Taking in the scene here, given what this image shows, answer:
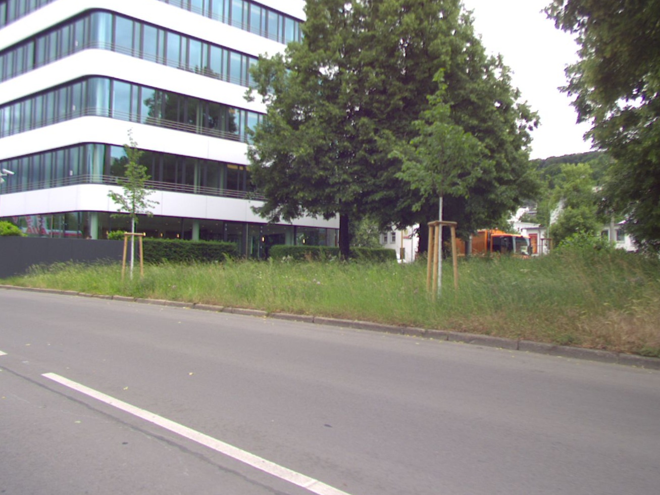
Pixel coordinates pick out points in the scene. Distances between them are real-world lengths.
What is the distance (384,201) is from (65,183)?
61.0 ft

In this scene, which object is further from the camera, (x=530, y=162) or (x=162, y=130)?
(x=162, y=130)

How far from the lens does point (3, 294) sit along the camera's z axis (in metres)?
17.1

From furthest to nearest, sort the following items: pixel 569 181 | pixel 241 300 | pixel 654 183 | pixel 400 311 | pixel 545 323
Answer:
1. pixel 569 181
2. pixel 654 183
3. pixel 241 300
4. pixel 400 311
5. pixel 545 323

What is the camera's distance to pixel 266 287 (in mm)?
13046

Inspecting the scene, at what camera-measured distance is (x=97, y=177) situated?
27.1 meters

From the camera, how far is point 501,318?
7801 millimetres

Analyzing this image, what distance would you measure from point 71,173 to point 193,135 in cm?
696

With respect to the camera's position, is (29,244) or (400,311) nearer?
(400,311)

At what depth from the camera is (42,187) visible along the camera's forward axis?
2971 centimetres

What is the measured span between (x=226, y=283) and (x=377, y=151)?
1202cm

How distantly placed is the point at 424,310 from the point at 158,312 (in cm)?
641

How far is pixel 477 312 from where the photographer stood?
8417 millimetres

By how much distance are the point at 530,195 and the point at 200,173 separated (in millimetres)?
23781

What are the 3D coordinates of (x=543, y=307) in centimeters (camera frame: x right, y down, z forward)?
(332, 91, 781)

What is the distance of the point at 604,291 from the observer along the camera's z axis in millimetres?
8961

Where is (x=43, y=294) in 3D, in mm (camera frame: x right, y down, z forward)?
(-9594, 1516, 17111)

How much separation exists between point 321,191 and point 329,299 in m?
11.0

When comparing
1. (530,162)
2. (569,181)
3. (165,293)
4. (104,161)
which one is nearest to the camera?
(165,293)

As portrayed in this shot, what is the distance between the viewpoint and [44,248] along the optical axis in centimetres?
2224

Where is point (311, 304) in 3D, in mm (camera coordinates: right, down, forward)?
(-372, 1153, 10470)

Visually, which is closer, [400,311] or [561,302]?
[561,302]

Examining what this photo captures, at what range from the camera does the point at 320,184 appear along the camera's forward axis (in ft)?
73.6
